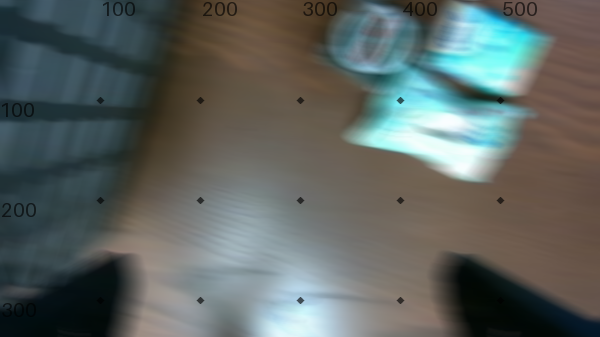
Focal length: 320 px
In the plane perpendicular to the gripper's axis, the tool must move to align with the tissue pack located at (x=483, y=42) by 16.0 cm right and 4.3 cm up.
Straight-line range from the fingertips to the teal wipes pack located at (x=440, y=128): 22.9 cm.
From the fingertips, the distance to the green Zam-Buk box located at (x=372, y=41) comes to 22.8 cm.
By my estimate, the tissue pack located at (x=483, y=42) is 25.8 cm from the camera.
